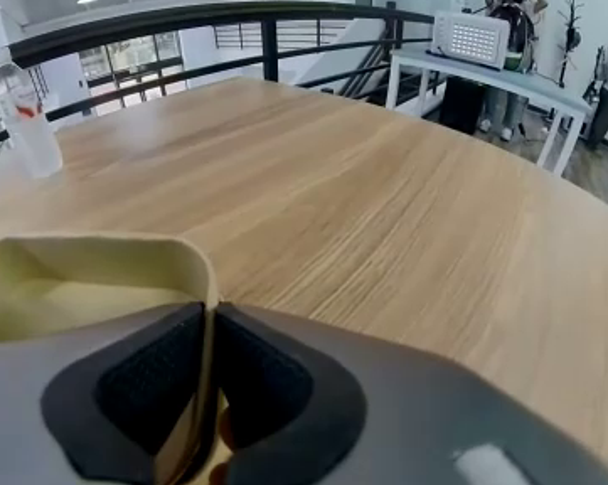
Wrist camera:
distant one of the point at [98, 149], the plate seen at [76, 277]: the point at [98, 149]
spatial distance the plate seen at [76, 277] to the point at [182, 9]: 87.7 centimetres
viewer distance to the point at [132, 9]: 315.6 centimetres
